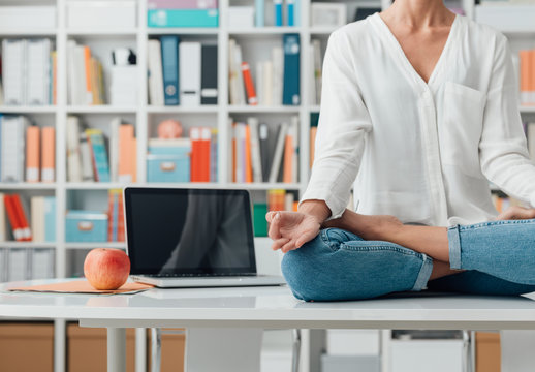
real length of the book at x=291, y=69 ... 0.29 meters.
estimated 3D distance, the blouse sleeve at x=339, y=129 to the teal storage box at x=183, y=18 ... 1.90 meters.
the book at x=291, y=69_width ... 0.06 meters.
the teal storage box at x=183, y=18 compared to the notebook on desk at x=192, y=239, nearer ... The notebook on desk.
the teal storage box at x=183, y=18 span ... 0.30 meters.
